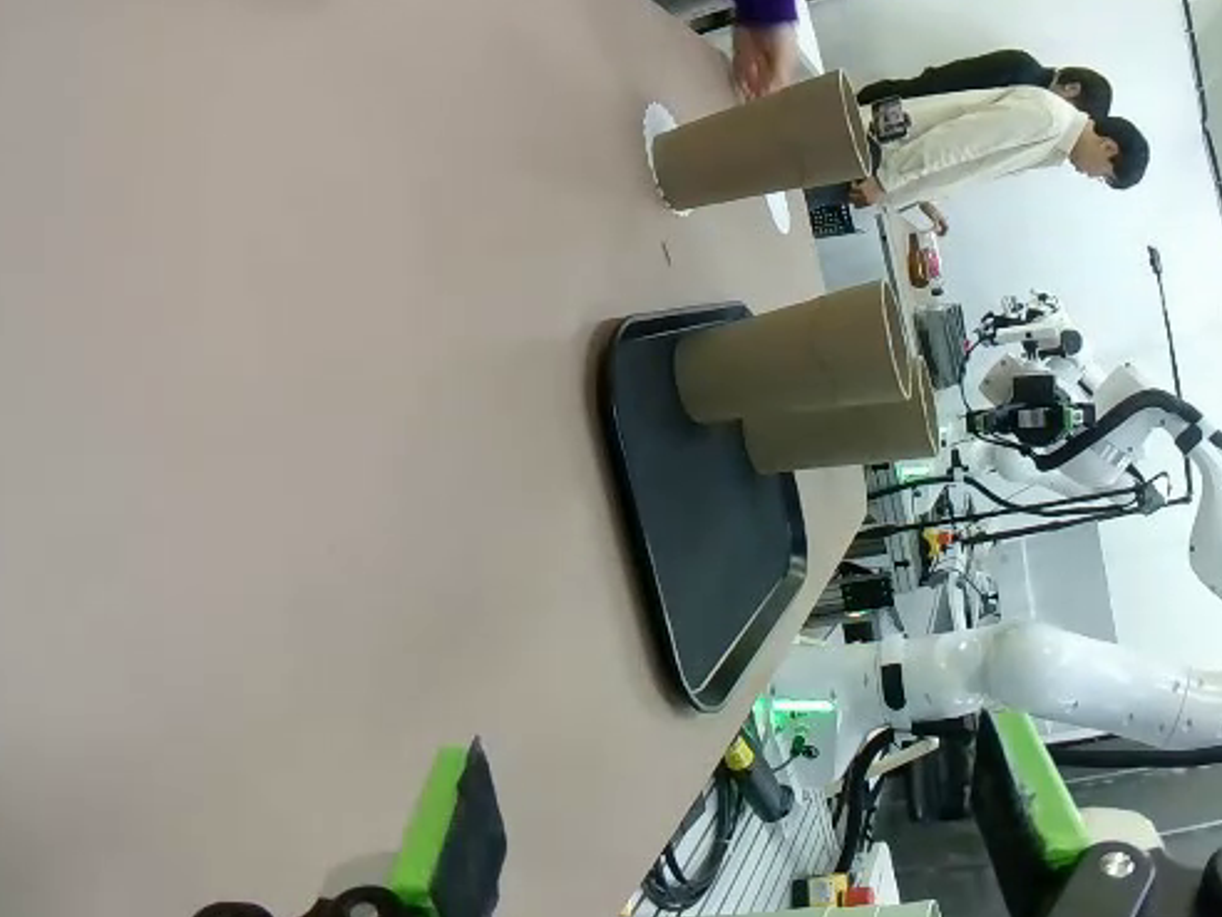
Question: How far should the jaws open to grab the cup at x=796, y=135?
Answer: Probably around 0.069 metres.

